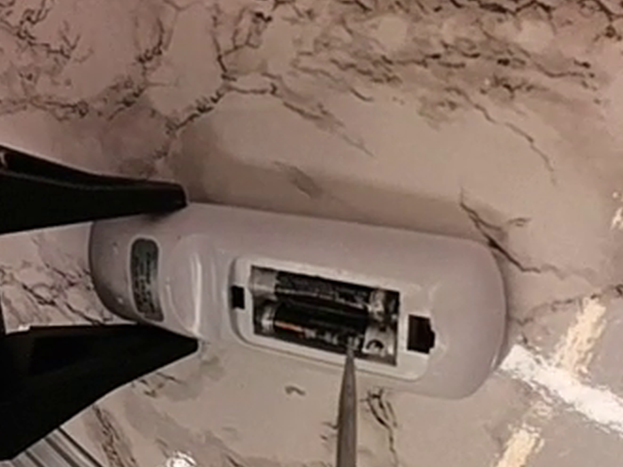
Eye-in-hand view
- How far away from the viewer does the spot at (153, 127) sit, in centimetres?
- I'd estimate 23.9 centimetres.
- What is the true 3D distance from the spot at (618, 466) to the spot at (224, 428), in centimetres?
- Estimated: 15.1 centimetres.
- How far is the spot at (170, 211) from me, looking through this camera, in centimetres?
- Roughly 20.5 centimetres.
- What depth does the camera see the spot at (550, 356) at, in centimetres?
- That's 17.0 centimetres.
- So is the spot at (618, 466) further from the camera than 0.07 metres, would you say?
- yep
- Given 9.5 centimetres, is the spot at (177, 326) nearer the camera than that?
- nope
